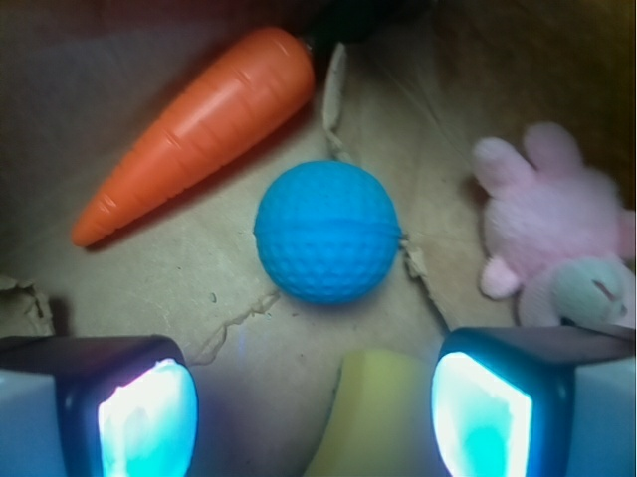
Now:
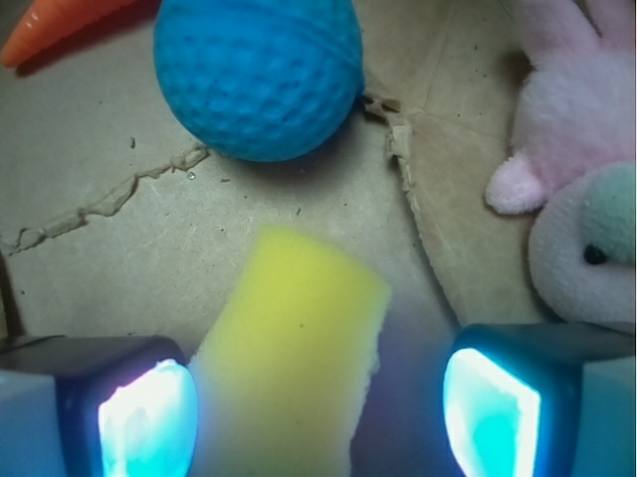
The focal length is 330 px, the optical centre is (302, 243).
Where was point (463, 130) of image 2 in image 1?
[452, 243]
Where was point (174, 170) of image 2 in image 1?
[254, 314]
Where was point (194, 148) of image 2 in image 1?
[267, 294]
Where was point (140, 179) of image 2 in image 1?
[228, 327]
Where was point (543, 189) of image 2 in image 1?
[519, 279]
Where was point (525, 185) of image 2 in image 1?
[507, 278]
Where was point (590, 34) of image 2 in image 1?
[530, 172]
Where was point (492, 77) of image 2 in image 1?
[461, 200]
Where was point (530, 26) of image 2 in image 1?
[488, 172]
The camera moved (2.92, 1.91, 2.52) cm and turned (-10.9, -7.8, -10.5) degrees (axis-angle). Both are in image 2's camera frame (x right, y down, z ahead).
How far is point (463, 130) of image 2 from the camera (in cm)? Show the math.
Match in image 1: (452, 243)
Lens distortion: small
Corrected for the turn = (452, 243) rotated by (10.9, 7.8, 10.5) degrees = (515, 212)
Shift in y = 212 − 130 = 82 px
Pixels from centre = 212 − 243 = -31 px
Depth = (focal length × move down − pixels from centre × move ahead) ÷ shift = (330 × 1.91 − (-31) × 2.52) ÷ 82 = (630.3 − (-78.12)) ÷ 82 = 708.42 ÷ 82 = 8.6 cm
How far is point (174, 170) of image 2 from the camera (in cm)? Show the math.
Match in image 1: (254, 314)
Lens distortion: small
Corrected for the turn = (254, 314) rotated by (10.9, 7.8, 10.5) degrees = (294, 244)
Shift in x = 294 − 174 = 120 px
Pixels from centre = 294 − 302 = -8 px
Depth = (focal length × move right − pixels from centre × move ahead) ÷ shift = (330 × 2.92 − (-8) × 2.52) ÷ 120 = (963.6 − (-20.16)) ÷ 120 = 983.76 ÷ 120 = 8.2 cm
